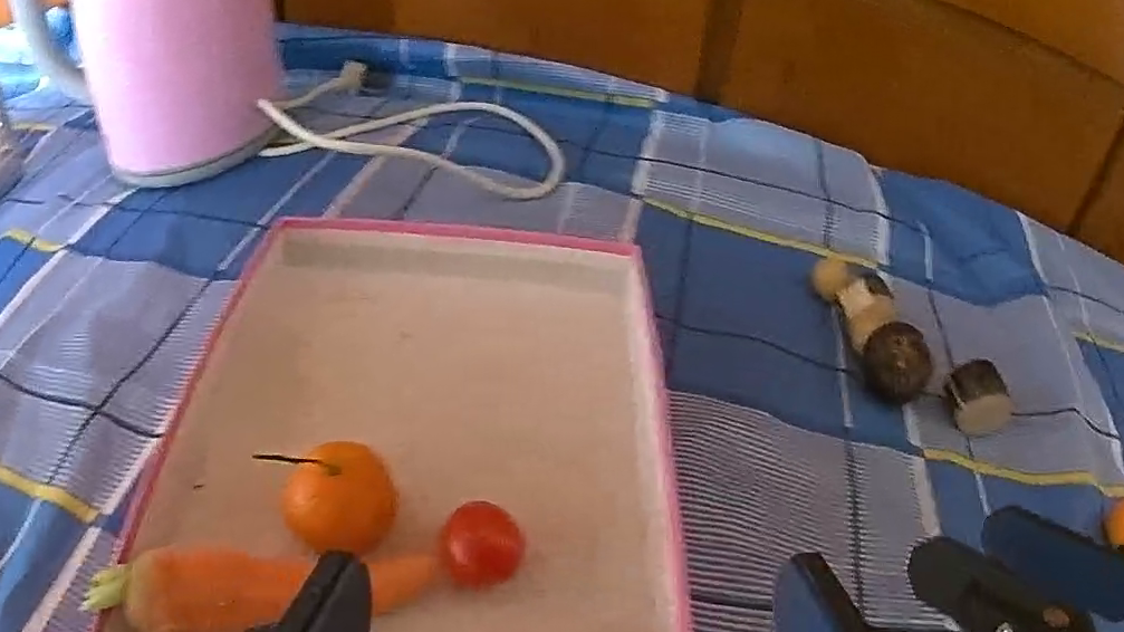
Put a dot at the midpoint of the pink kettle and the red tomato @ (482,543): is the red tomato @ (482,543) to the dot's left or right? right
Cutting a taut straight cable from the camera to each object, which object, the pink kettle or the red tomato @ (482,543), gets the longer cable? the pink kettle
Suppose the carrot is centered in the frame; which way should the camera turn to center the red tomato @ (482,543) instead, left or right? right
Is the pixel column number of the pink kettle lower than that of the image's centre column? yes
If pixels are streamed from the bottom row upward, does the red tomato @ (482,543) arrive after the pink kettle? no
